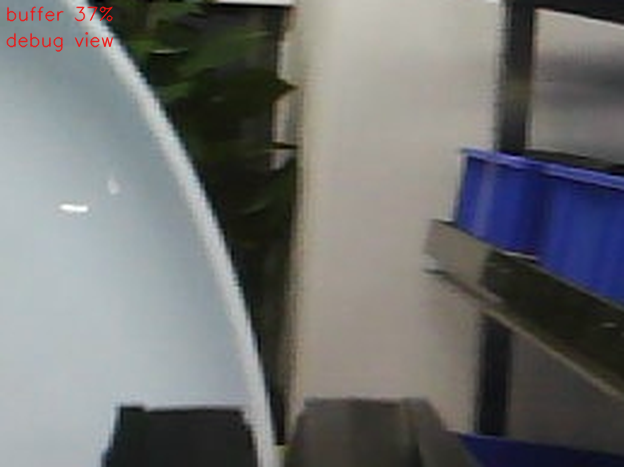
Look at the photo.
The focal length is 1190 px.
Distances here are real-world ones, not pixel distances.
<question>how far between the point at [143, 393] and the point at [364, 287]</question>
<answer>2.29m</answer>
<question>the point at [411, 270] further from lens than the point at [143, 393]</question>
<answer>Yes</answer>
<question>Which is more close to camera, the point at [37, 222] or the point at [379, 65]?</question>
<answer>The point at [37, 222]</answer>
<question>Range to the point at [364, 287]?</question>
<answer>2.44m</answer>
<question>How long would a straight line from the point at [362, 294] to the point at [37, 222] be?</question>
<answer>2.30m</answer>
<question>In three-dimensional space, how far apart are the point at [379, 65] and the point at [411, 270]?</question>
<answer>0.42m</answer>
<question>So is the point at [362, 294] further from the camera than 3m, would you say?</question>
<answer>No</answer>
